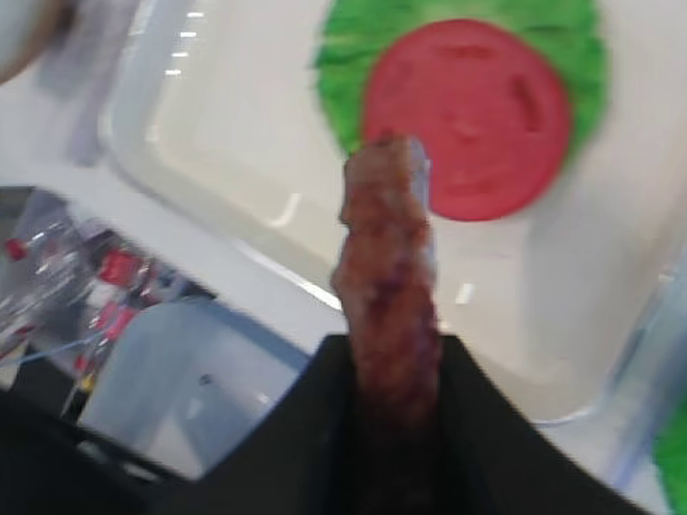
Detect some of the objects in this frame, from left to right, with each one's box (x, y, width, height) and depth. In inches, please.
- clear plastic container: [80, 299, 228, 179]; 14.7 in
- red tomato slice: [363, 20, 208, 202]; 10.7 in

